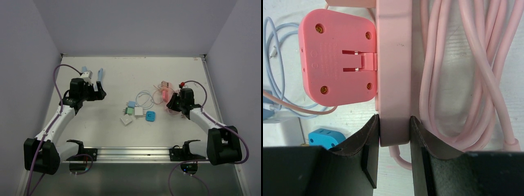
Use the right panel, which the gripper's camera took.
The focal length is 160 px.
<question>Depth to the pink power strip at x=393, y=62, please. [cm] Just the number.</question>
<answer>12.8</answer>
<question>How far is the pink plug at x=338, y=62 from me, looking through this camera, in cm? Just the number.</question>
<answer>11.6</answer>
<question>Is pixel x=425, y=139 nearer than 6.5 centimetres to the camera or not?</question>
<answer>No</answer>
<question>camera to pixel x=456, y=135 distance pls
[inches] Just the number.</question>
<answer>6.7</answer>
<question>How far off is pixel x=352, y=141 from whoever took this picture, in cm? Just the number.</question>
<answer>8.6</answer>
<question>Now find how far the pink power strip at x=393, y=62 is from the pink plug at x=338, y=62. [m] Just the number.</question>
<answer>0.042</answer>
